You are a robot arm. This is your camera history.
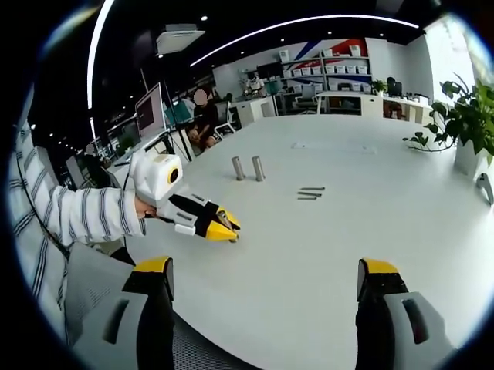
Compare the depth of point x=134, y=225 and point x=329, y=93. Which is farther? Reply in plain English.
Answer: Point x=329, y=93 is more distant.
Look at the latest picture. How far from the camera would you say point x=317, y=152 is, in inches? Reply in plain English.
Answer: Point x=317, y=152 sits about 19.4 inches away.
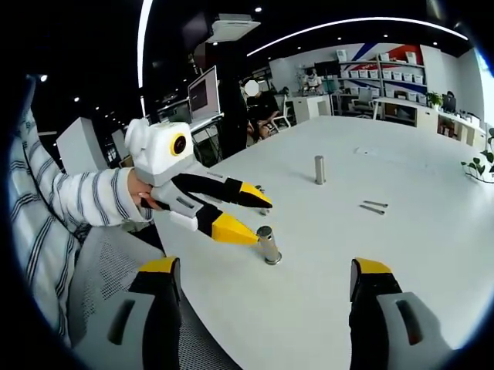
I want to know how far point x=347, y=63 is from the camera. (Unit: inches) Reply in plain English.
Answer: Looks like 129.2 inches.
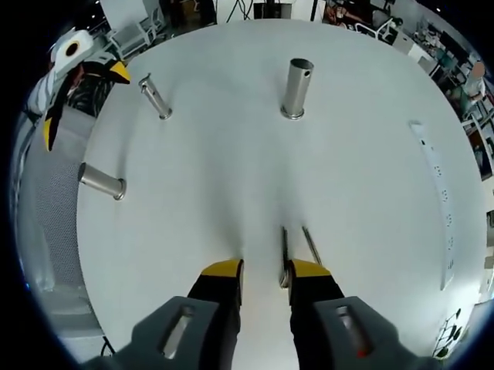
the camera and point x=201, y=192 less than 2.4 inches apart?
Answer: No.
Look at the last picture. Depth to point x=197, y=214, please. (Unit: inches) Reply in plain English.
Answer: Approximately 5.3 inches.
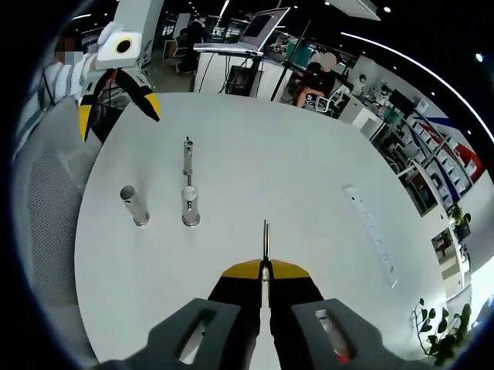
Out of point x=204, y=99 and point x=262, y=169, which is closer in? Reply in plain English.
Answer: I'd say point x=262, y=169.
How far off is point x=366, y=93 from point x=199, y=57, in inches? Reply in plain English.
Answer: Roughly 189.9 inches.
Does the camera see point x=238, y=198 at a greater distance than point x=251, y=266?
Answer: Yes.
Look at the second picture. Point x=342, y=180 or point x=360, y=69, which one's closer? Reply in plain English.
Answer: Looks like point x=342, y=180.
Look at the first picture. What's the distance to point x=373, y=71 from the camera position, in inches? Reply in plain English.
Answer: It's about 107.8 inches away.
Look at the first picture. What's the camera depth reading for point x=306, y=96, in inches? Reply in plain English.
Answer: I'd estimate 167.5 inches.
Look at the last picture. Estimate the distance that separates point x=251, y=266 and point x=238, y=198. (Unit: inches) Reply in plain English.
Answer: 6.8 inches or so.
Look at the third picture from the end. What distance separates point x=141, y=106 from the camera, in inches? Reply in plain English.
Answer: About 139.1 inches.
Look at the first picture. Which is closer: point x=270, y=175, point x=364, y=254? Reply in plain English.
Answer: Point x=364, y=254 is the nearer one.
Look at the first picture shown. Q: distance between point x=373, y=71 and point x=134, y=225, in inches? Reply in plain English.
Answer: I'd say 211.5 inches.
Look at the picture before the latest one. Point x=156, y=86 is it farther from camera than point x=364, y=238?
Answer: Yes.
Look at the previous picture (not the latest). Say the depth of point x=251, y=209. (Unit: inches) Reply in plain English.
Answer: 5.4 inches from the camera.
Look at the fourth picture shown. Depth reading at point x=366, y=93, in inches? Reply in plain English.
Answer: The camera is 141.7 inches from point x=366, y=93.
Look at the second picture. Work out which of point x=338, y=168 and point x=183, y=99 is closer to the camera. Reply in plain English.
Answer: The nearer one is point x=338, y=168.
